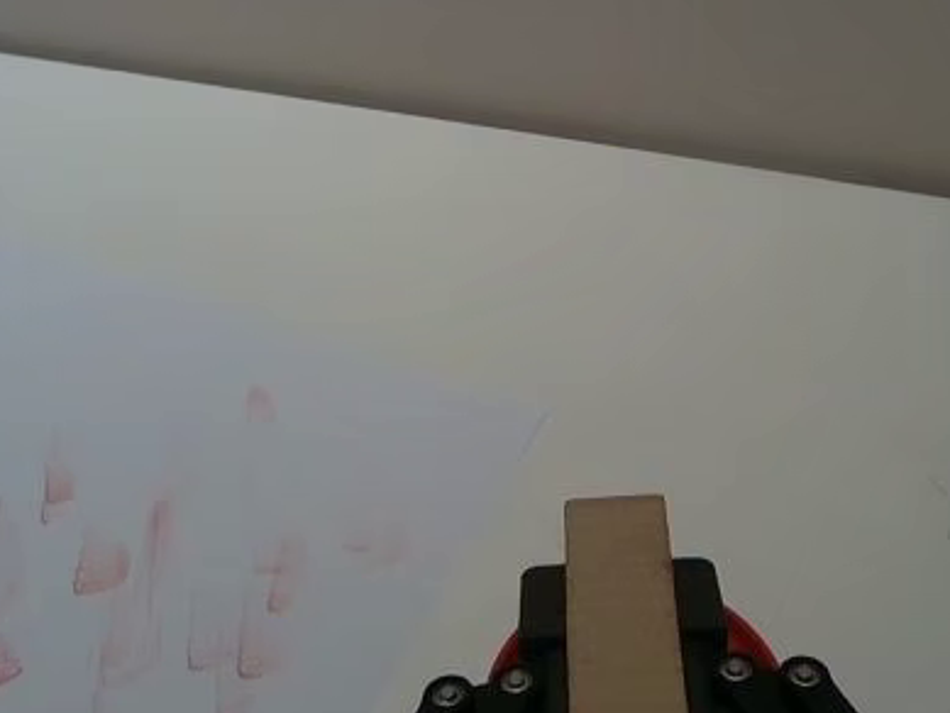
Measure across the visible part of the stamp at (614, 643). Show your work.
Real size ≈ 1.8 cm
Edge pixels: (566, 646), (681, 639)
Size in the image = √((681 − 566)² + (646 − 639)²) = 115 px
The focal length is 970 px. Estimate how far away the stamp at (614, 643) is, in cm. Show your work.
Distance from the camera = focal length × real size / size in the image = 970 × 1.8 / 115 = 15.2 cm
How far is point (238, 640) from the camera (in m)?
0.224
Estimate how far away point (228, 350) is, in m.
0.291
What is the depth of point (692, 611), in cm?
15.4
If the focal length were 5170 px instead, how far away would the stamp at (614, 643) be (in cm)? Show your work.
Distance from the camera = focal length × real size / size in the image = 5170 × 1.8 / 115 = 80.9 cm
